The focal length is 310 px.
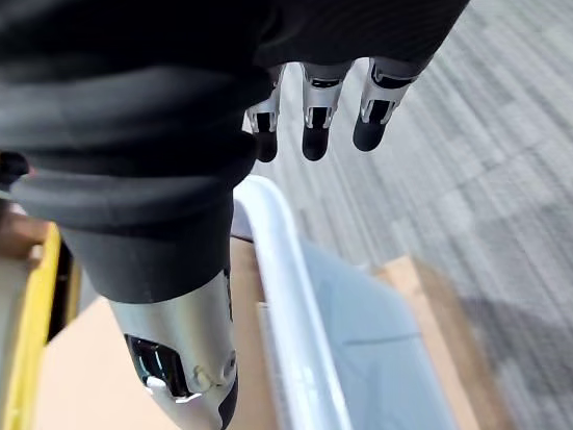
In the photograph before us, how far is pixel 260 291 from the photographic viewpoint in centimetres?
24.1

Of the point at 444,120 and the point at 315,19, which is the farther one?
the point at 444,120

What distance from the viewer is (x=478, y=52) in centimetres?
70.4

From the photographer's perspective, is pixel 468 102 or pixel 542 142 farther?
pixel 468 102

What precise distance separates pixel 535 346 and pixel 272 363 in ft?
1.646

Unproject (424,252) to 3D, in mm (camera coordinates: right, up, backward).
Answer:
(280, -76, -657)

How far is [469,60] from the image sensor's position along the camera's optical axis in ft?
2.341

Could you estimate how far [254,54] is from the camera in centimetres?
5.4

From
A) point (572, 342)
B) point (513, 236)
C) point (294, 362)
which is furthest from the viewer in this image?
point (513, 236)

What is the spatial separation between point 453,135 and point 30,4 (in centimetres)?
76.7

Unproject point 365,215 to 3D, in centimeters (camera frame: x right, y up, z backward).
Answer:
(19.0, 0.1, -77.2)

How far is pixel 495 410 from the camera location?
47.7cm

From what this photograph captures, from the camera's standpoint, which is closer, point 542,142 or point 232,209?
point 232,209

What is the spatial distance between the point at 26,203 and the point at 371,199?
0.764 metres

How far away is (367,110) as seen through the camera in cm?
15.7

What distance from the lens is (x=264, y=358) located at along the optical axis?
0.213m

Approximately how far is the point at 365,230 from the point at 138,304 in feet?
2.403

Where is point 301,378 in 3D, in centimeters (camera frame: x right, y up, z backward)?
(0.9, -10.2, -19.5)

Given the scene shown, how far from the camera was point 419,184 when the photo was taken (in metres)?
0.705

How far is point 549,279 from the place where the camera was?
0.519m

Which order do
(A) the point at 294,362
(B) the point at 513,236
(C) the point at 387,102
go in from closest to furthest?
1. (C) the point at 387,102
2. (A) the point at 294,362
3. (B) the point at 513,236

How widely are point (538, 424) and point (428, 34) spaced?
0.636 metres

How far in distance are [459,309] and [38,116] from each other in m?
0.663
